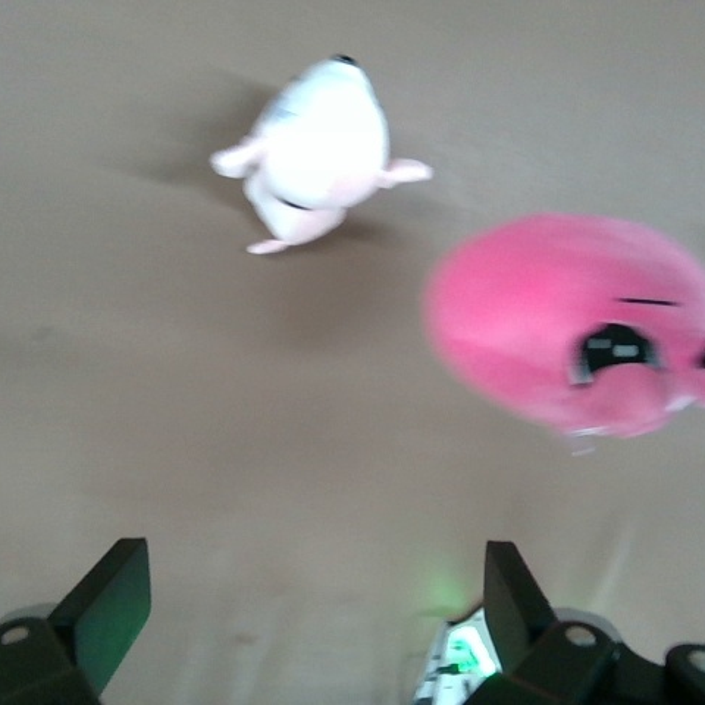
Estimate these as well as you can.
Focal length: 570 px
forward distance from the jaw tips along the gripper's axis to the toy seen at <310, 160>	27 cm.
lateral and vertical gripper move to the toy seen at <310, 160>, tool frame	Left: 2 cm / up: 18 cm.
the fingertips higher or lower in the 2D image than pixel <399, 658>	Higher.
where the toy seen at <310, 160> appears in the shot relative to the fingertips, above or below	Above.
